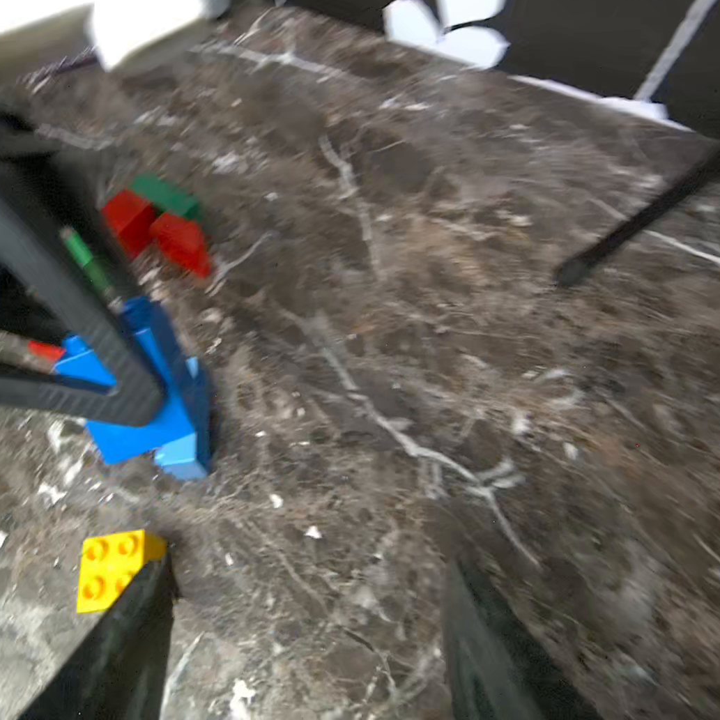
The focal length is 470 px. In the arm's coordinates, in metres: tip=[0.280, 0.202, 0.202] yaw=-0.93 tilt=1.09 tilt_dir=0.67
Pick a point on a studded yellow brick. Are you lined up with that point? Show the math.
Studded yellow brick: at (118, 555)
Spot straight below the gripper: (320, 640)
Error right in the picture: about -0.102 m
Error up in the picture: about 0.032 m
Picture right, in the arm's axes = (cos(yaw), sin(yaw)) = (cos(-0.93), sin(-0.93)) = (0.598, -0.802)
Picture up, in the arm's axes = (-sin(yaw), cos(yaw)) = (0.802, 0.598)
Move = error right * picture right + error up * picture up = -0.102 * (0.598, -0.802) + 0.032 * (0.802, 0.598) = (-0.035, 0.101) m
New position = tip + move = (0.280, 0.202) + (-0.035, 0.101) = (0.245, 0.303) m
Length of the move = sqrt((-0.035)^2 + 0.101^2) = 0.107 m
Lined up (within 0.02 m)? 0.107 >= 0.02, so no
